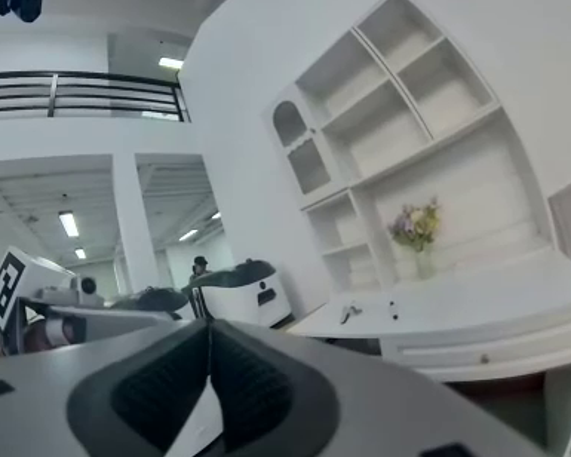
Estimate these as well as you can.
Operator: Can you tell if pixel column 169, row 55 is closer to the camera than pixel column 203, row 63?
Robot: no
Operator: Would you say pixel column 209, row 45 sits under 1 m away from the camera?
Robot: no
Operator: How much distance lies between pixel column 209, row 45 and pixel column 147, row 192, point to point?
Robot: Roughly 2.3 m in a straight line.
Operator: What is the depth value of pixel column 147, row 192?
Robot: Approximately 2.9 m.
